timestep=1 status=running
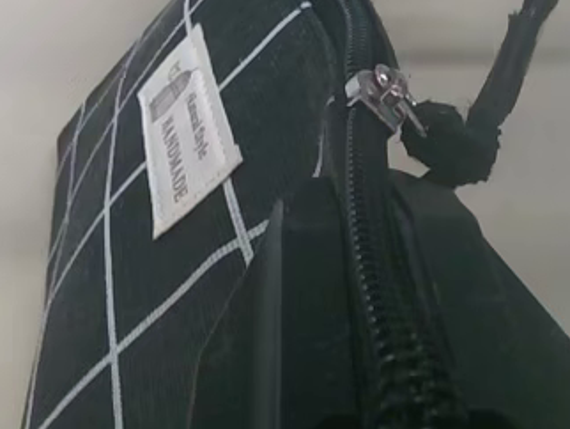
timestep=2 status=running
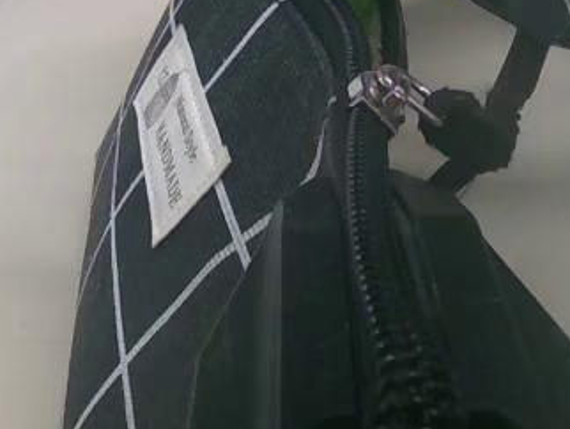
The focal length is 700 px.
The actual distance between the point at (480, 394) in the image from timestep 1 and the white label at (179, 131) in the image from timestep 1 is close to 0.119 m.
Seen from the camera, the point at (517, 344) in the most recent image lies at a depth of 0.065 m.
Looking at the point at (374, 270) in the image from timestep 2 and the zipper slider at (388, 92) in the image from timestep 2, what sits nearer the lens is the point at (374, 270) in the image from timestep 2.
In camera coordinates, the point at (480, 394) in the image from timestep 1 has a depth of 0.062 m.
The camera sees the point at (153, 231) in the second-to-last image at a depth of 0.161 m.
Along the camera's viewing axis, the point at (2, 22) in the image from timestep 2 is 0.412 m out.
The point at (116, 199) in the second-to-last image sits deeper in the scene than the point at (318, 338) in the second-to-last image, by 0.117 m.
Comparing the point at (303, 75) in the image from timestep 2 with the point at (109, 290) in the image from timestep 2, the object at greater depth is the point at (109, 290) in the image from timestep 2.
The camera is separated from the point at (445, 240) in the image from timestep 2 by 0.074 m.
